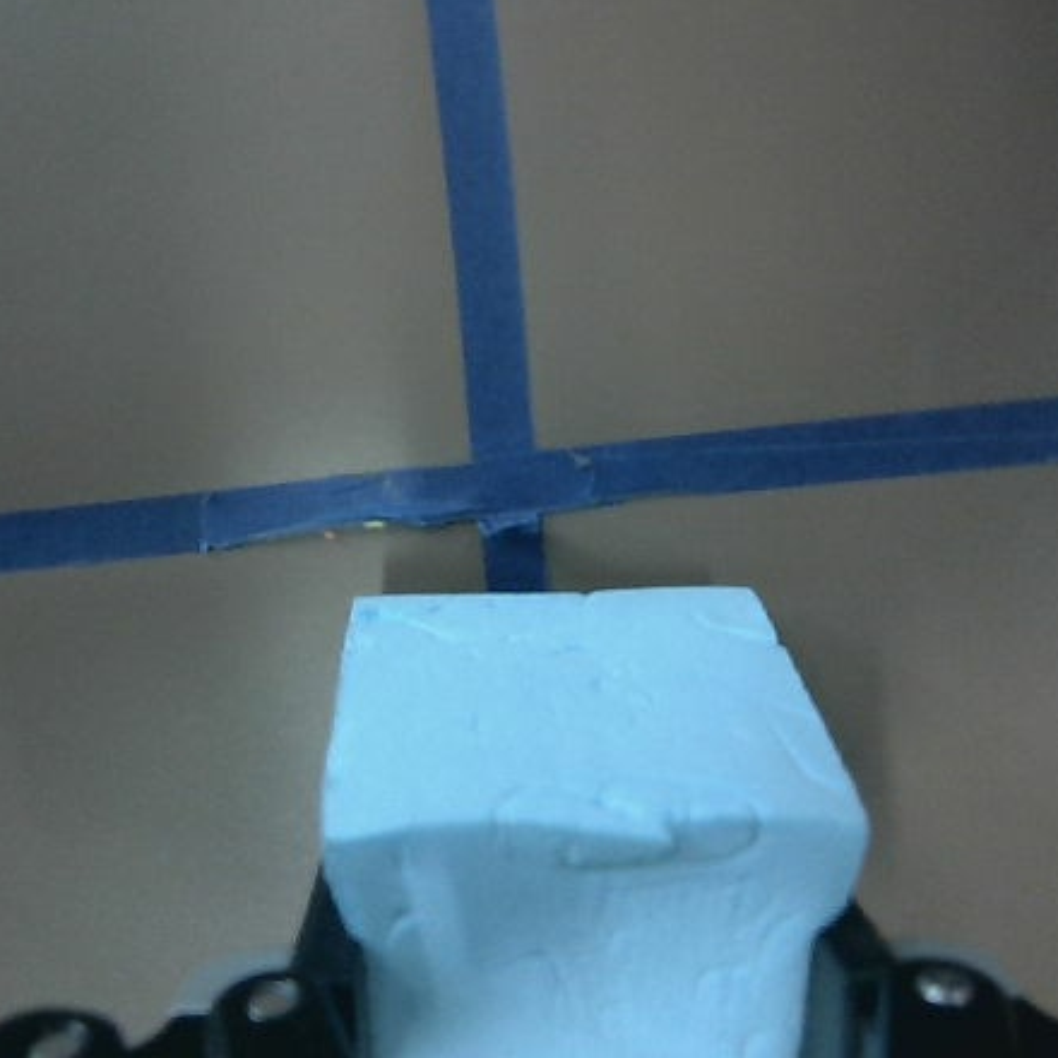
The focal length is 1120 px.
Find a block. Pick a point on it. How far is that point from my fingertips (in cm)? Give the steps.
Where the fingertips would meet: pixel (565, 883), depth ≈ 16.0 cm
Block: pixel (599, 828), depth ≈ 11.8 cm
Forward = object depth − fingertip depth = 11.8 − 16.0 = -4.2 cm
Right of the fingertips ≈ 0.1 cm
Down from the fingertips ≈ -2.1 cm
Straight-line distance = √(forward² + right² + down²) = √((-4.2)² + 0.1² + (-2.1)²) = 4.7 cm
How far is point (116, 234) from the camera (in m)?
0.176
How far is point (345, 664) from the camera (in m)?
0.149
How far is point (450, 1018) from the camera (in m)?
0.107
